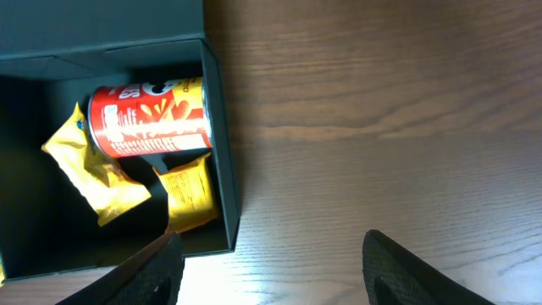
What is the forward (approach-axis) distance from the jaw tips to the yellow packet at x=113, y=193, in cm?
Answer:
The yellow packet at x=113, y=193 is 15.3cm ahead.
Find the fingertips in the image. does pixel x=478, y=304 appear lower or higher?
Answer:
In the image, pixel x=478, y=304 appears lower than the fingertips.
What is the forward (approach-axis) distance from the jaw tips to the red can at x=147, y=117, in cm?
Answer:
The red can at x=147, y=117 is 14.9cm ahead.
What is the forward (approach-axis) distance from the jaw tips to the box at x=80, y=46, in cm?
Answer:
The box at x=80, y=46 is 15.7cm ahead.
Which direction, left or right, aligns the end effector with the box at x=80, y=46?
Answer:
Confirmed: left.
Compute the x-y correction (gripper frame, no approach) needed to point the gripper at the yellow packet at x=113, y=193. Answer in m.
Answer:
It's 0.153m to the left and 0.078m down in the gripper's frame.
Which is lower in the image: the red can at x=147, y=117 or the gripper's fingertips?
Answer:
In the image, the gripper's fingertips appear lower than the red can at x=147, y=117.
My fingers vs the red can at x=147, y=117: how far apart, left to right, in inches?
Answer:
That's 4.0in to the left.
